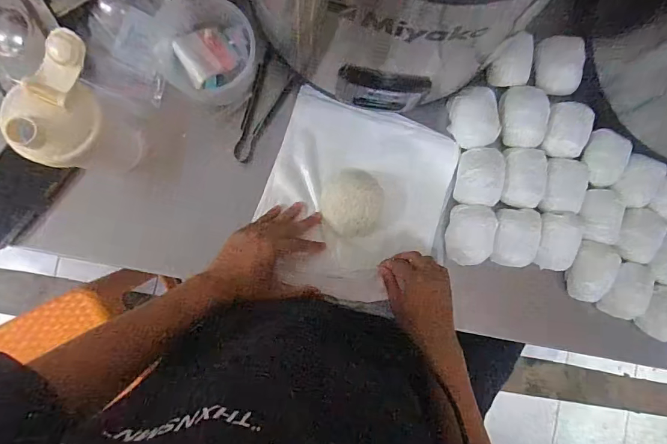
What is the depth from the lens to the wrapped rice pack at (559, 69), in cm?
63.7
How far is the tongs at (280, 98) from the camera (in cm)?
56.8
